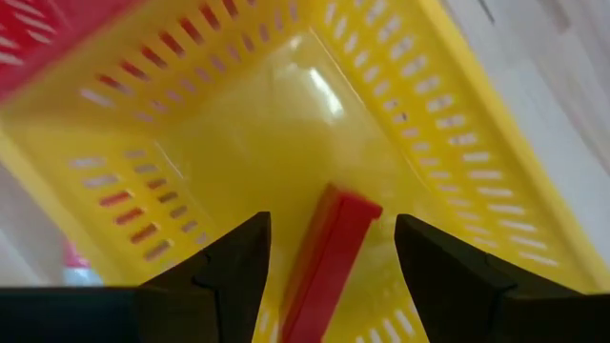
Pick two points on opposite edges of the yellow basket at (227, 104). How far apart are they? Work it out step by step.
Real span ≈ 13.9 cm
Opposite edges: (12, 171), (541, 171)
Span in pixels = 541 - 12 = 529 px
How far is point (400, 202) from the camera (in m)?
0.139
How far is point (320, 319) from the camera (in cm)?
11.0
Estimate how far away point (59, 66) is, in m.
0.074
